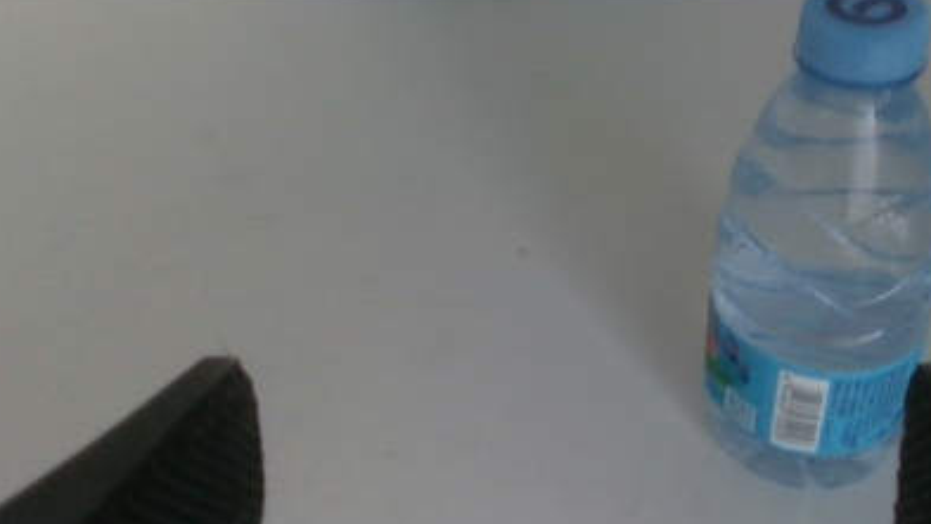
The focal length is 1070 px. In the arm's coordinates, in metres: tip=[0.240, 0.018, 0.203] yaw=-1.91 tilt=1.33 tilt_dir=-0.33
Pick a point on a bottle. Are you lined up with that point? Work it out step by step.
Bottle: at (832, 216)
Spot straight below the gripper: below the picture
Gap right in the picture ≈ 0.070 m
Gap up in the picture ≈ 0.145 m
Picture right, in the arm's axes = (cos(yaw), sin(yaw)) = (cos(-1.91), sin(-1.91)) = (-0.333, -0.943)
Picture up, in the arm's axes = (-sin(yaw), cos(yaw)) = (0.943, -0.333)
Move = gap right * picture right + gap up * picture up = 0.070 * (-0.333, -0.943) + 0.145 * (0.943, -0.333) = (0.113, -0.114) m
Target = tip + move = (0.240, 0.018) + (0.113, -0.114) = (0.353, -0.096) m
Distance to move = sqrt(0.113^2 + (-0.114)^2) = 0.161 m
Lined up (within 0.02 m)? 0.161 >= 0.02, so no
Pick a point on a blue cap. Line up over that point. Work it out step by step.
Blue cap: at (865, 20)
Spot straight below the gripper: below the picture
Gap right in the picture ≈ 0.070 m
Gap up in the picture ≈ 0.145 m
Picture right, in the arm's axes = (cos(yaw), sin(yaw)) = (cos(-1.91), sin(-1.91)) = (-0.333, -0.943)
Picture up, in the arm's axes = (-sin(yaw), cos(yaw)) = (0.943, -0.333)
Move = gap right * picture right + gap up * picture up = 0.070 * (-0.333, -0.943) + 0.145 * (0.943, -0.333) = (0.113, -0.114) m
Target = tip + move = (0.240, 0.018) + (0.113, -0.114) = (0.353, -0.096) m
Distance to move = sqrt(0.113^2 + (-0.114)^2) = 0.161 m
Lined up to begin with (within 0.02 m)? 0.161 >= 0.02, so no
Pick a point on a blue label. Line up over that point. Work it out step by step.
Blue label: at (827, 416)
Spot straight below the gripper: below the picture
Gap right in the picture ≈ 0.074 m
Gap up in the picture ≈ 0.135 m
Picture right, in the arm's axes = (cos(yaw), sin(yaw)) = (cos(-1.91), sin(-1.91)) = (-0.333, -0.943)
Picture up, in the arm's axes = (-sin(yaw), cos(yaw)) = (0.943, -0.333)
Move = gap right * picture right + gap up * picture up = 0.074 * (-0.333, -0.943) + 0.135 * (0.943, -0.333) = (0.103, -0.115) m
Target = tip + move = (0.240, 0.018) + (0.103, -0.115) = (0.343, -0.097) m
Distance to move = sqrt(0.103^2 + (-0.115)^2) = 0.154 m
Lined up to begin with (within 0.02 m)? 0.154 >= 0.02, so no
